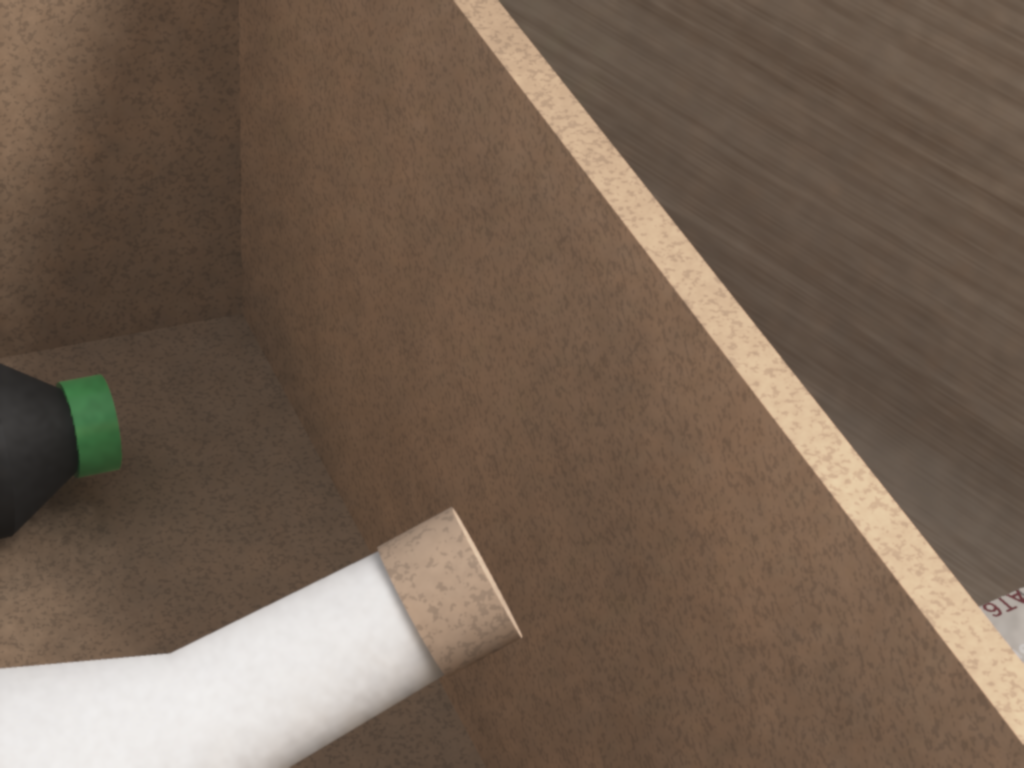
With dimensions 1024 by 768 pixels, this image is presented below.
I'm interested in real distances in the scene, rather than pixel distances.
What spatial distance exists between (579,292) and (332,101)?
0.18 metres

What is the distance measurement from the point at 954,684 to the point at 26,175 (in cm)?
45.6

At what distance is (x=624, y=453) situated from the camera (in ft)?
1.92

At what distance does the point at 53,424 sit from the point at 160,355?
0.10m

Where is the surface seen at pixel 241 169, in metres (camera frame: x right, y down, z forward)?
(-0.090, -0.071, 0.859)

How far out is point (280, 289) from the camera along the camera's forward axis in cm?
84.1

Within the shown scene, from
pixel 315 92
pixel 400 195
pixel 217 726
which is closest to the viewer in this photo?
pixel 217 726

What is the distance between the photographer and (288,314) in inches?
32.98

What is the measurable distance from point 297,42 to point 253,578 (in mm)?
162

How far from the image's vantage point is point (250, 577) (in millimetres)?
787

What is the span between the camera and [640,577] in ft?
1.93

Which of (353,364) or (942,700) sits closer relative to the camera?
(942,700)

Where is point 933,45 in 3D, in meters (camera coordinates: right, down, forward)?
(0.126, -0.102, 0.777)

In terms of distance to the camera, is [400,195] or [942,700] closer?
[942,700]

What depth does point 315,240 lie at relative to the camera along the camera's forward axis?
0.79m

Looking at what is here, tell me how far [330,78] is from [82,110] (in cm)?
11.6

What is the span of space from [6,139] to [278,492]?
0.463 ft

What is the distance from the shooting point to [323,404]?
2.684ft

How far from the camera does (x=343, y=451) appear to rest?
2.646ft

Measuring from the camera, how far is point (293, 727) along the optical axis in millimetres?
510

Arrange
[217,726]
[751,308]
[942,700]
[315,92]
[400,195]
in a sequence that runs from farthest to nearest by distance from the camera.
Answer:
1. [751,308]
2. [315,92]
3. [400,195]
4. [217,726]
5. [942,700]

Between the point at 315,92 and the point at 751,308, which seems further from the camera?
the point at 751,308

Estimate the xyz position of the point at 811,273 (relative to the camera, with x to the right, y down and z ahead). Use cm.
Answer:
(9.9, -3.7, 85.8)
